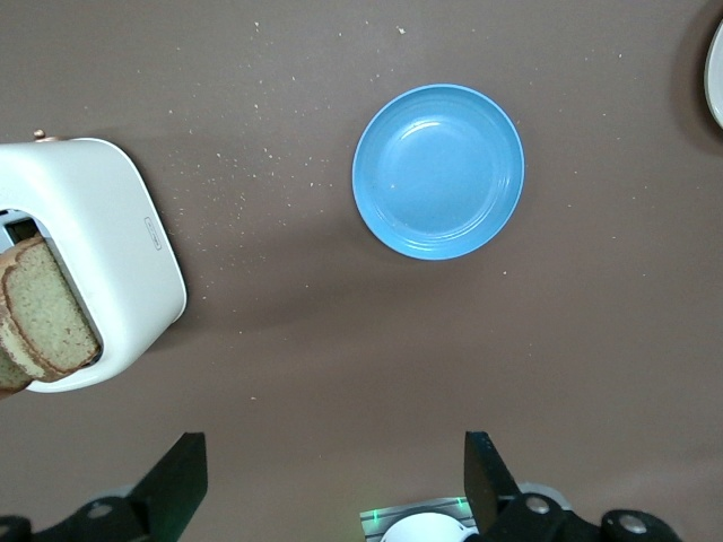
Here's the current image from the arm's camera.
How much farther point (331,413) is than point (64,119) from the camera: fourteen centimetres.
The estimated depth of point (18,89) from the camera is forty-seven centimetres.
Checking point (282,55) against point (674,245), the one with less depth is point (282,55).
